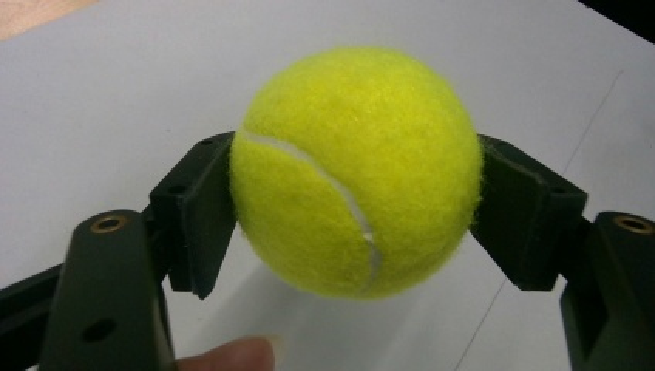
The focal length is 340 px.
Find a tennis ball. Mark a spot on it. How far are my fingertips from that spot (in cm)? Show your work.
Where the fingertips would meet: at (342, 171), depth ≈ 10.8 cm
Tennis ball: at (356, 155), depth ≈ 7.5 cm
Forward = object depth - fingertip depth = 7.5 - 10.8 = -3.3 cm
Right of the fingertips ≈ 0.2 cm
Down from the fingertips ≈ -0.2 cm
Straight-line distance = sqrt(forward^2 + right^2 + down^2) = sqrt((-3.3)^2 + 0.2^2 + (-0.2)^2) = 3.3 cm
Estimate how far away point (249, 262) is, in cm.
15.9
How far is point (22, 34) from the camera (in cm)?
20.0
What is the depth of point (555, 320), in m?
0.171
